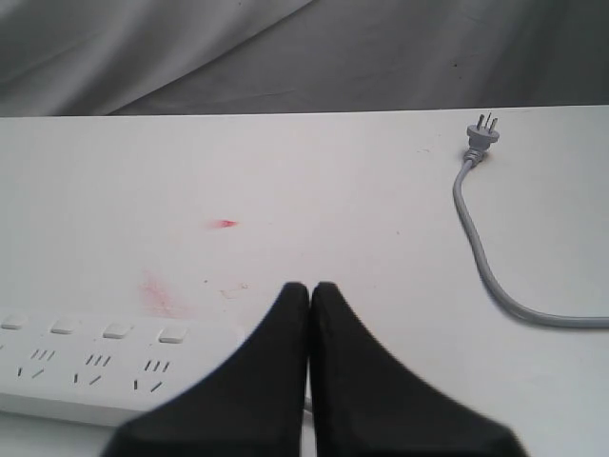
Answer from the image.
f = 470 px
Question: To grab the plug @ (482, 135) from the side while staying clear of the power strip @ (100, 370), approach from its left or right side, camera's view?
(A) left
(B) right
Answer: (B)

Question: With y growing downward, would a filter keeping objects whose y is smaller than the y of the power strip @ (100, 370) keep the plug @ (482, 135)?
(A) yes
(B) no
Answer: (A)

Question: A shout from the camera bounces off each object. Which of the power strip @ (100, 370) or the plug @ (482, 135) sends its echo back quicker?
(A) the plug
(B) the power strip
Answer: (B)

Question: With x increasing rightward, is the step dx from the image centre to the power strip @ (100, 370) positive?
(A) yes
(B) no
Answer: (B)

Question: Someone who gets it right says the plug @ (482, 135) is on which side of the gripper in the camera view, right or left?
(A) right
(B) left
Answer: (A)

